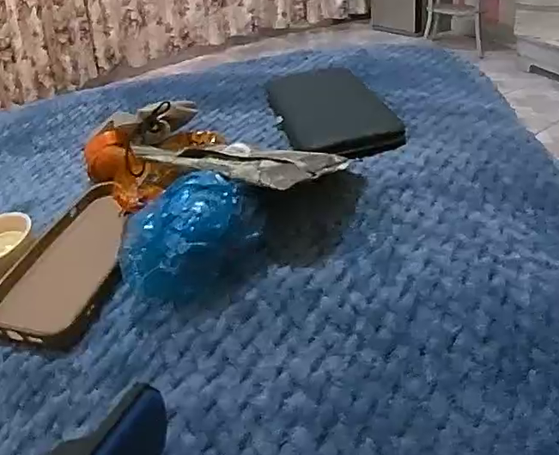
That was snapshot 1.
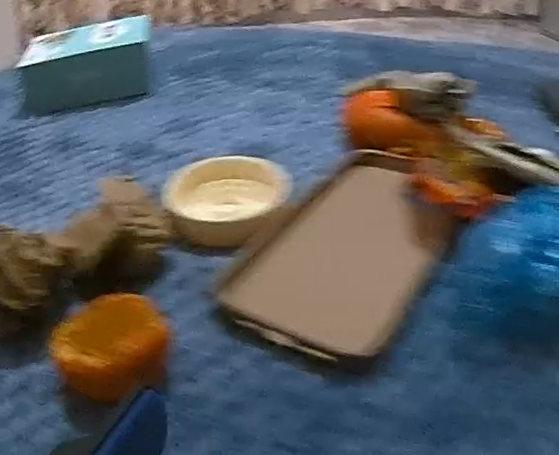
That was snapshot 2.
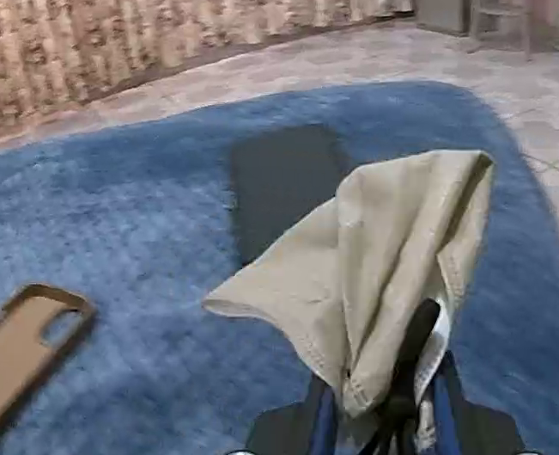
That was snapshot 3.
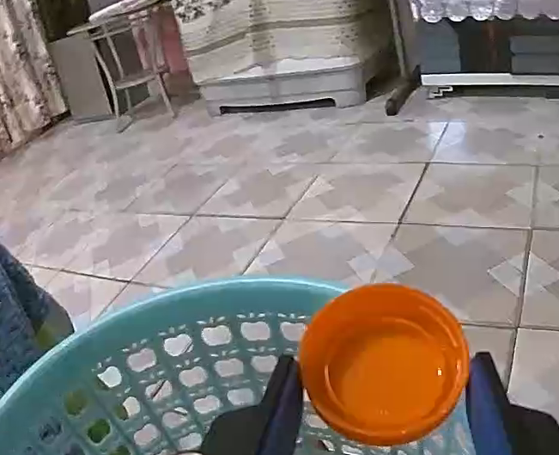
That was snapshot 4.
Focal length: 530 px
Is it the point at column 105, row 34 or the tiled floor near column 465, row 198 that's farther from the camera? The point at column 105, row 34
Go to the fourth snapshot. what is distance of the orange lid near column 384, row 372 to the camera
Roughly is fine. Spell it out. One hundred eighteen millimetres
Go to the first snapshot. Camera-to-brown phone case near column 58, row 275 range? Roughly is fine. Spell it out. Two hundred ninety-two millimetres
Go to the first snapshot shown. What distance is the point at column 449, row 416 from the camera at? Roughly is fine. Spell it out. One hundred eighty-five millimetres
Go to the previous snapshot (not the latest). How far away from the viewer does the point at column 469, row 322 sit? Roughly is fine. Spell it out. Two hundred thirty-four millimetres
